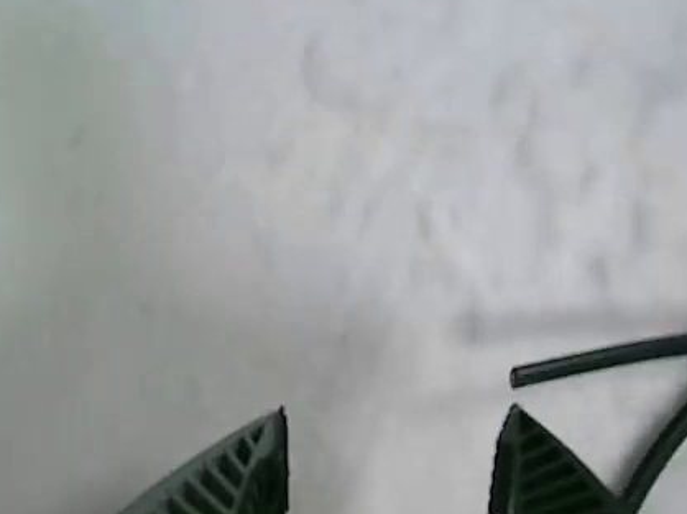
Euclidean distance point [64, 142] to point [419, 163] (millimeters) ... 89
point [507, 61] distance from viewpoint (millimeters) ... 178
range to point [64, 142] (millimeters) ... 188
